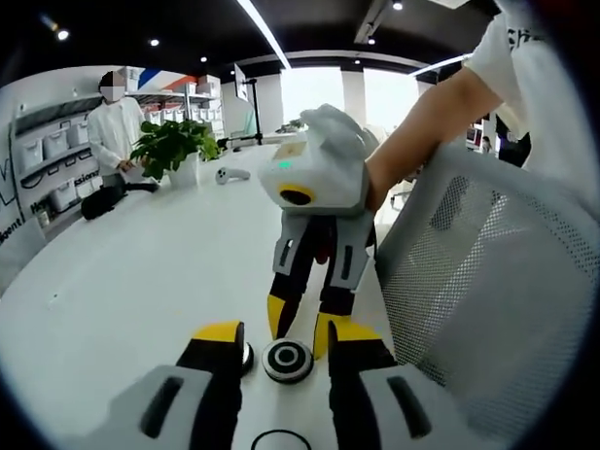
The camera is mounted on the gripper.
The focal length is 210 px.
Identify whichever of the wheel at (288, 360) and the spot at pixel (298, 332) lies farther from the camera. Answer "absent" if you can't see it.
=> the spot at pixel (298, 332)
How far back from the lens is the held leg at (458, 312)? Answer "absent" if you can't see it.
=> absent
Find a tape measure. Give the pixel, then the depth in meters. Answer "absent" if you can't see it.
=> absent
